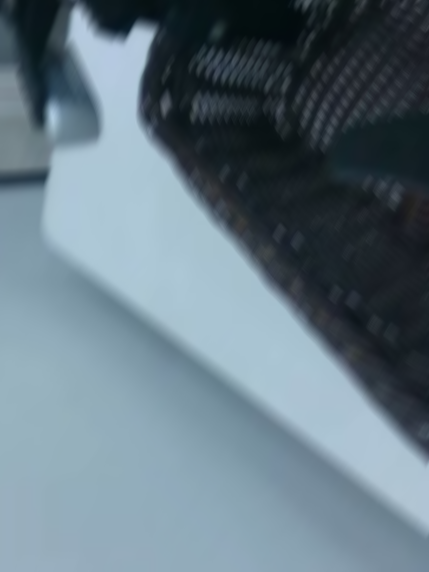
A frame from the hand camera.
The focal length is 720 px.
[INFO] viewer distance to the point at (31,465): 66.6 cm
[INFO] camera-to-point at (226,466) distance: 73.5 cm
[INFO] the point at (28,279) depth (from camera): 91.9 cm
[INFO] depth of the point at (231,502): 69.8 cm
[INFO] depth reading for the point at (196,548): 64.1 cm
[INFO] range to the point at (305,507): 72.1 cm
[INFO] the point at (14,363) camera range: 77.4 cm
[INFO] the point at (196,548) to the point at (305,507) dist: 13.2 cm
